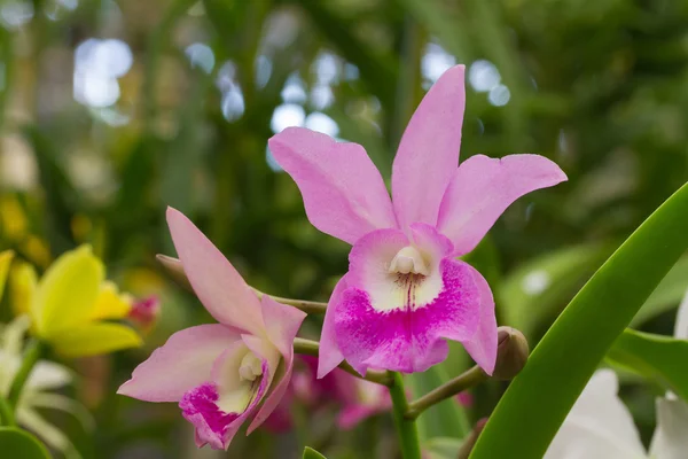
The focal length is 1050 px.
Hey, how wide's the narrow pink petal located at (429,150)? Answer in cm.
2.0cm
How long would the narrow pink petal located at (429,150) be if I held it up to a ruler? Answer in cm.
5.9cm
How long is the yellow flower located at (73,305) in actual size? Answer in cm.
6.6cm
